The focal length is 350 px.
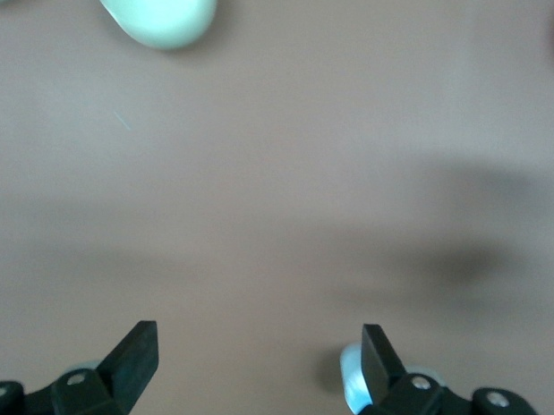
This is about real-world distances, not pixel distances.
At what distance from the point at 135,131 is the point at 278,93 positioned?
0.674 feet

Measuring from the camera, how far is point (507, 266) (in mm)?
510

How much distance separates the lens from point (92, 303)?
50.5cm

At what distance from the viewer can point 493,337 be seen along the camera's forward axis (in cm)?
52.3

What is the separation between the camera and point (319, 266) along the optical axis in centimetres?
50.6

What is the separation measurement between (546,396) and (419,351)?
220 millimetres

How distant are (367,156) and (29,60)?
1.570ft

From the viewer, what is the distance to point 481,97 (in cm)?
48.4

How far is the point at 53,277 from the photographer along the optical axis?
50.0 centimetres

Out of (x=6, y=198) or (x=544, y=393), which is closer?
(x=6, y=198)

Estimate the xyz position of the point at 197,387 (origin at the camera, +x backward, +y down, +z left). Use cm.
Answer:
(-51.9, 27.2, 12.0)

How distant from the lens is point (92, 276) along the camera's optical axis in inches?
19.72

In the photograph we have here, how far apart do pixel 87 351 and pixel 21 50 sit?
1.415ft

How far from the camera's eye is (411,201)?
19.55 inches

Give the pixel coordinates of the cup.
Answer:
(351,380)

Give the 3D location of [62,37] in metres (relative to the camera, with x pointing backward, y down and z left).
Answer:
(-0.469, -0.229, 0.288)
